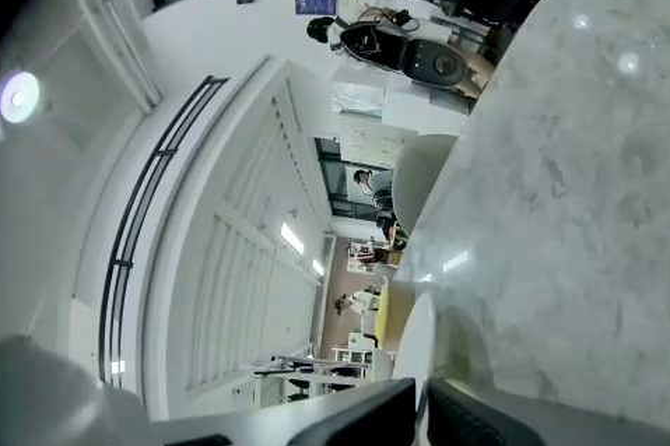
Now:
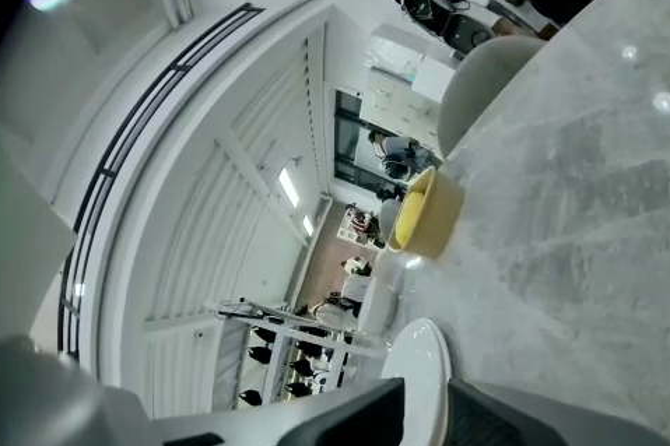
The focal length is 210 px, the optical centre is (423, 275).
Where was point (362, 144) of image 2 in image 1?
[351, 183]
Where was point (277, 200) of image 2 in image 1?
[284, 252]
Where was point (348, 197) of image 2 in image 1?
[350, 231]
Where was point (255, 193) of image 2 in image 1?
[262, 251]
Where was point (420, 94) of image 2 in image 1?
[391, 126]
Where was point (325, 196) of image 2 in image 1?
[328, 234]
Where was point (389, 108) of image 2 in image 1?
[366, 144]
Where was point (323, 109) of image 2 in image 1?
[307, 158]
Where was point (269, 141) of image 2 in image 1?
[264, 201]
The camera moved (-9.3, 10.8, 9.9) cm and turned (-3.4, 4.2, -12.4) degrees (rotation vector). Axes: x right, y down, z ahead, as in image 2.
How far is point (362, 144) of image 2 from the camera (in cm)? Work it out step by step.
Same point in image 1: (351, 183)
Lens distortion: too large to triangulate
Depth by eye ≈ 406.8 cm
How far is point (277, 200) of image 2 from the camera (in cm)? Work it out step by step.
Same point in image 1: (284, 252)
Lens distortion: too large to triangulate
Depth by eye ≈ 314.9 cm
